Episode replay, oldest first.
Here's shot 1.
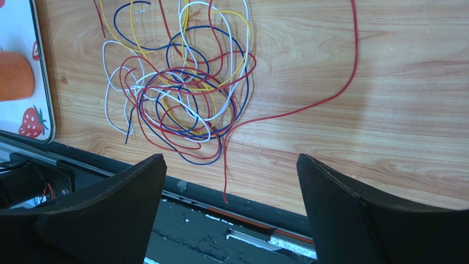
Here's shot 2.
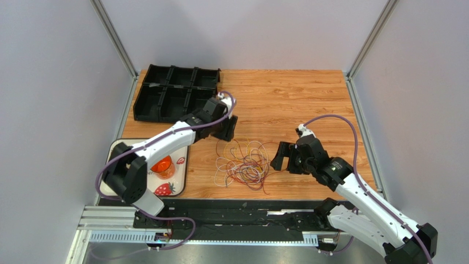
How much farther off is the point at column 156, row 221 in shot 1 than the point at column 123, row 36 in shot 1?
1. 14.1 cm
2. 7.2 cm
2.

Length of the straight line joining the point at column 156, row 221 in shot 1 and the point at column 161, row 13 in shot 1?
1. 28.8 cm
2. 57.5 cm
1.

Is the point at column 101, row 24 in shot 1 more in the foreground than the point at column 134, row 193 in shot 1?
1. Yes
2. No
2.

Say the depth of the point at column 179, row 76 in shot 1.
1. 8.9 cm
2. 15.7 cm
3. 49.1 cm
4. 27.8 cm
4.

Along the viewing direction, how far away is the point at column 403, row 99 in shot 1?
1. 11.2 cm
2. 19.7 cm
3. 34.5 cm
2.

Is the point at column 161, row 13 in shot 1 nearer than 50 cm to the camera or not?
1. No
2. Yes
2.

